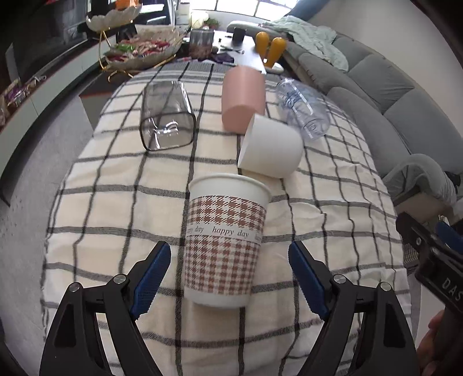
(1) Could the gripper sweep through the whole left half of the photo and hit the part of the cloth seen at (123, 197)?
Solution: yes
(2) A time-of-flight sensor at the camera times light round trips. Which gives the shorter round trip: the paper cup seen at (227, 212) or the pink cup seen at (243, 88)?
Solution: the paper cup
(3) Considering only the pink cup seen at (243, 88) and the paper cup seen at (227, 212), is the paper cup seen at (227, 212) in the foreground or the background?
Solution: the foreground
